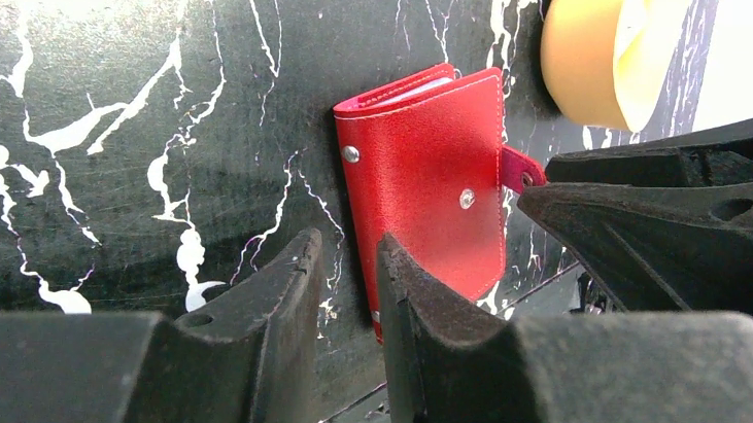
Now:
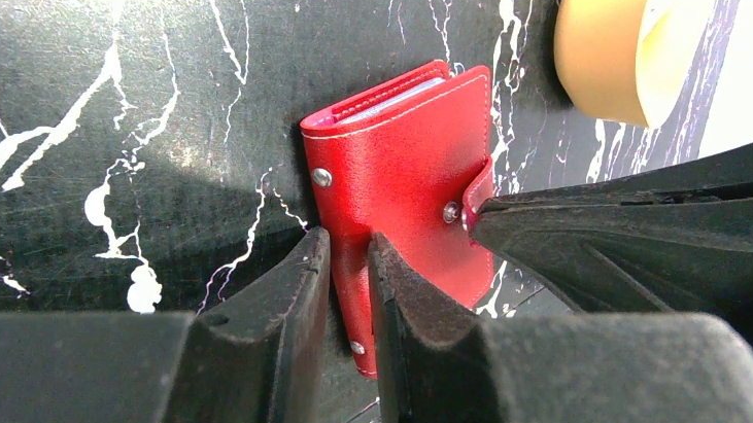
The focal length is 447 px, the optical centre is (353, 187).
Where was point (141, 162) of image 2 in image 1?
[193, 138]
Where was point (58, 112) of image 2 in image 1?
[132, 91]
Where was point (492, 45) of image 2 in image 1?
[485, 55]
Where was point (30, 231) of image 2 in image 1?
[105, 190]
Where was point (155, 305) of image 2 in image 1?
[198, 266]
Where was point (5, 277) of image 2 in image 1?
[84, 228]
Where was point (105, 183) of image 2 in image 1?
[164, 154]
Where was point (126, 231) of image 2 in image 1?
[178, 197]
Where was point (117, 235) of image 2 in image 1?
[172, 200]
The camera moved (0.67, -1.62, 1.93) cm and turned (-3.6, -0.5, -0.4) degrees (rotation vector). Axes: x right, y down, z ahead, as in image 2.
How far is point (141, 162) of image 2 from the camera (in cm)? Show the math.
Match in image 1: (193, 138)
Lens distortion: small
With the camera's turn undone = (193, 138) rotated by (3.6, 0.5, 0.4) degrees = (196, 108)
Disparity in x = 196 − 141 = 55 px
Pixels from centre = 196 − 353 = -157 px
Depth = (focal length × move right − pixels from centre × move ahead) / disparity = (447 × 0.67 − (-157) × 1.93) / 55 = (299.49 − (-303.01)) / 55 = 602.5 / 55 = 11.0 cm
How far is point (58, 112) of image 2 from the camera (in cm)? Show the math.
Match in image 1: (132, 91)
Lens distortion: small
With the camera's turn undone = (132, 91) rotated by (3.6, 0.5, 0.4) degrees = (134, 60)
Disparity in x = 134 − 58 = 76 px
Pixels from centre = 134 − 353 = -219 px
Depth = (focal length × move right − pixels from centre × move ahead) / disparity = (447 × 0.67 − (-219) × 1.93) / 76 = (299.49 − (-422.67)) / 76 = 722.16 / 76 = 9.5 cm
